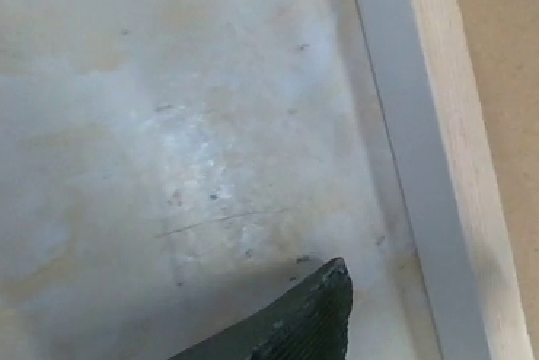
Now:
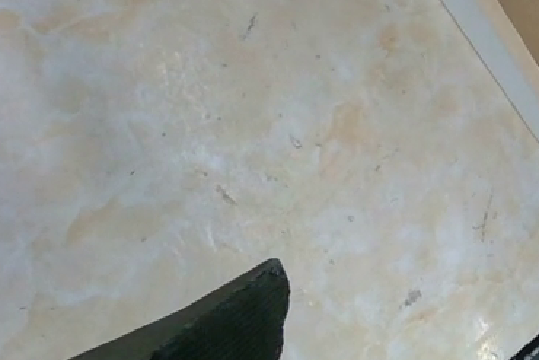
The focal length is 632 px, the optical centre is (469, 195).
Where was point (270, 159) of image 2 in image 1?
out of view
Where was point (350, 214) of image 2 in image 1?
out of view
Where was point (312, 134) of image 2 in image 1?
out of view
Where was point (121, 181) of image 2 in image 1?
out of view
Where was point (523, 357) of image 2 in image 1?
out of view
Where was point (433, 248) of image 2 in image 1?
out of view
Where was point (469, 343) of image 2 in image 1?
out of view
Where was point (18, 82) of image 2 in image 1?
out of view
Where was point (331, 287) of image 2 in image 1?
out of view
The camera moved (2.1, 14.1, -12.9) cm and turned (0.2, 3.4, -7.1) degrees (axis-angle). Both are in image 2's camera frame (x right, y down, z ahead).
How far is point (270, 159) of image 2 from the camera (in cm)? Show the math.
Match in image 1: out of view, so can't triangulate
Depth: about 27.0 cm
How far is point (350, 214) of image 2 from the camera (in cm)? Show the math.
Match in image 1: out of view, so can't triangulate
Depth: about 30.2 cm
